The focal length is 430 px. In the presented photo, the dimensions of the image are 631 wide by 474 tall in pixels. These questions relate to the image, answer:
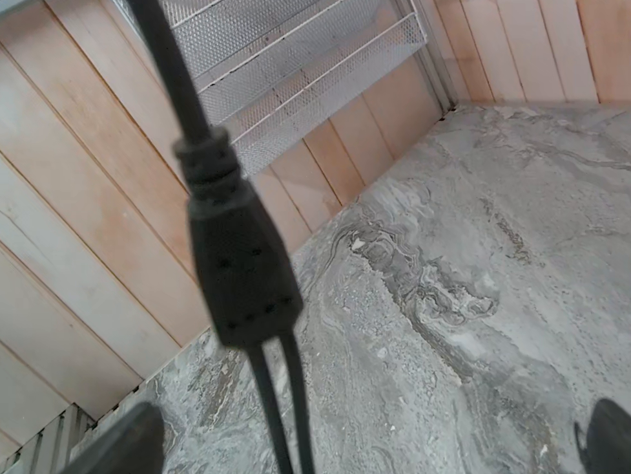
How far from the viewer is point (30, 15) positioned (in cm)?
54.2

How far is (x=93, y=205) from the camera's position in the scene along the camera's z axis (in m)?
0.624

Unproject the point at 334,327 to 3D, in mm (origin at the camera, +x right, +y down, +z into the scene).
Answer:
(22, 85, 470)

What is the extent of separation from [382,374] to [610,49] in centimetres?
43.8

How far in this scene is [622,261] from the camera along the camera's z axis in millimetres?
319

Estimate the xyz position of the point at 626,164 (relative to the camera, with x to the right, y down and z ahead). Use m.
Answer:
(0.305, -0.066, 0.385)

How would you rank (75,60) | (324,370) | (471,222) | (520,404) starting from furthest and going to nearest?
(75,60)
(471,222)
(324,370)
(520,404)

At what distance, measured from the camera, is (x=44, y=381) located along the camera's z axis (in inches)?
26.00

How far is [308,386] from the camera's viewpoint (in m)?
0.430

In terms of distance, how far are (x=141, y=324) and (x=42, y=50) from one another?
36.4cm

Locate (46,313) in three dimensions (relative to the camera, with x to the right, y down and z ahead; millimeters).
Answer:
(-345, 87, 640)

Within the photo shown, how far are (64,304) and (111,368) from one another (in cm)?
11.0

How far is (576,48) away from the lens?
0.492 metres

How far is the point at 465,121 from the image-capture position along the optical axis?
25.14 inches

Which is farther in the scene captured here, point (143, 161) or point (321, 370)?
point (143, 161)

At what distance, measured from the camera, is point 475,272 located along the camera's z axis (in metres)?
0.406

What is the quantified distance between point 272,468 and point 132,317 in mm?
376

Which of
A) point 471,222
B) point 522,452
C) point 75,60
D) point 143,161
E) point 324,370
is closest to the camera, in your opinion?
point 522,452

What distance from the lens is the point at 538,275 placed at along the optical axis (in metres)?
0.359

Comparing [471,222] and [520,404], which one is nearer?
[520,404]

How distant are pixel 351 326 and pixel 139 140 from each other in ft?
1.261

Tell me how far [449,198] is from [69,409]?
0.576 m

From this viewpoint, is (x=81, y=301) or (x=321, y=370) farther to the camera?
(x=81, y=301)
